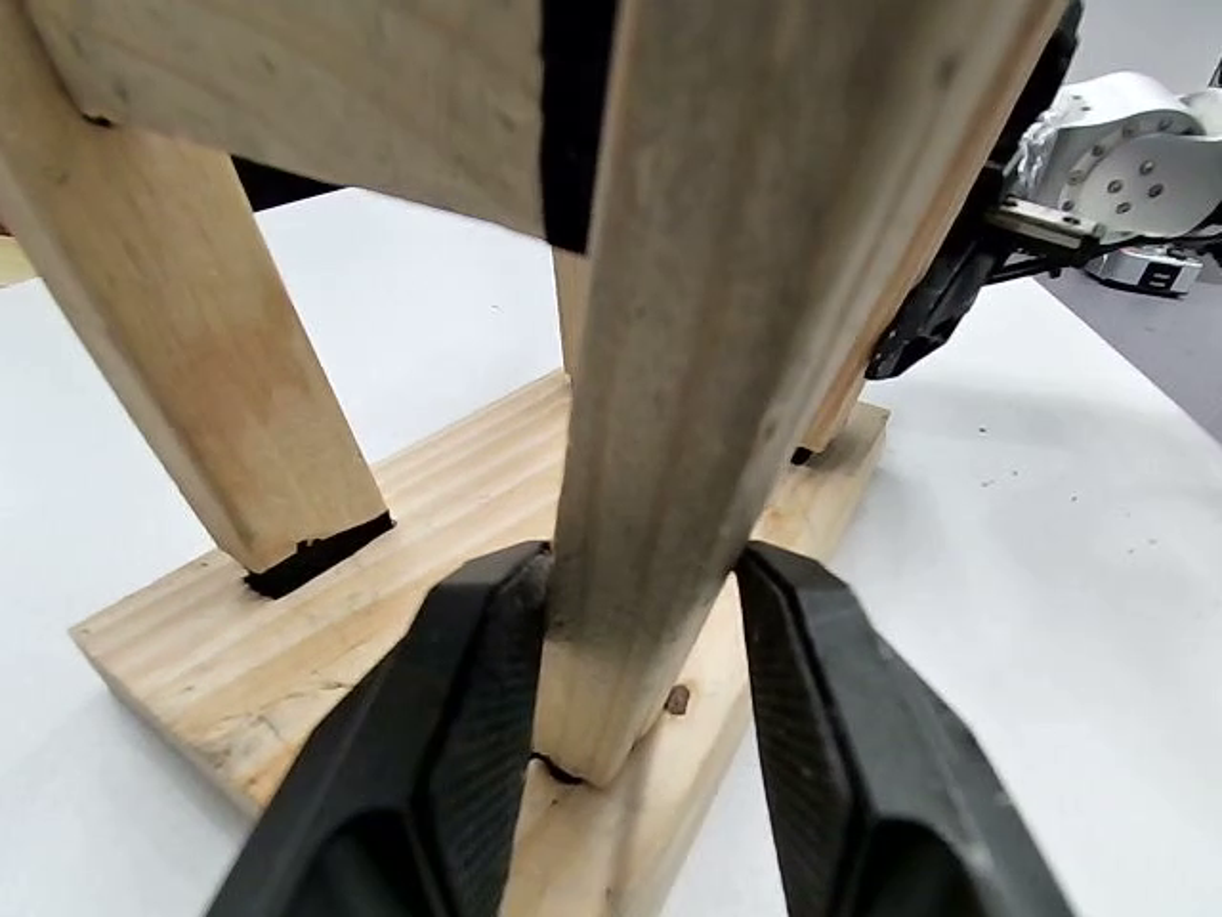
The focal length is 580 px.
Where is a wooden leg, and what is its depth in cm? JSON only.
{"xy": [134, 220], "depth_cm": 10.0}
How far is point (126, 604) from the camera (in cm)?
15.0
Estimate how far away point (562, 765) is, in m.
0.120
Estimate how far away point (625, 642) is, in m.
0.092
